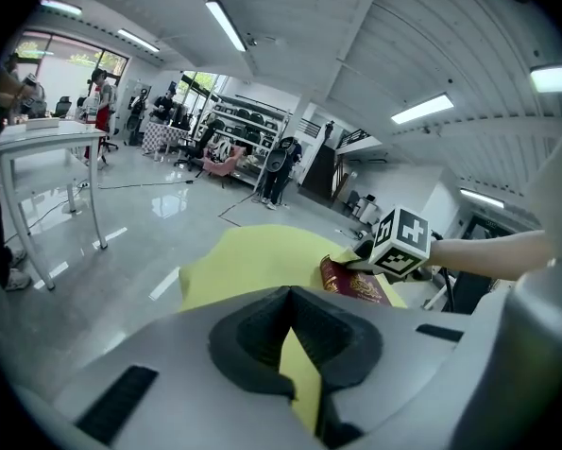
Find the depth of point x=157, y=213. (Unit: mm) That's 1225 mm.
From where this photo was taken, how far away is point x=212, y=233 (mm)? That's 1389 mm.
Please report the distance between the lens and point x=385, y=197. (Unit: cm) Somewhere near 388 cm.
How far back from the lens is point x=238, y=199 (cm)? It's about 241 cm away.
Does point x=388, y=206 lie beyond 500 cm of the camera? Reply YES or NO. NO
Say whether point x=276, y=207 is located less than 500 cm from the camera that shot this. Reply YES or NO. YES
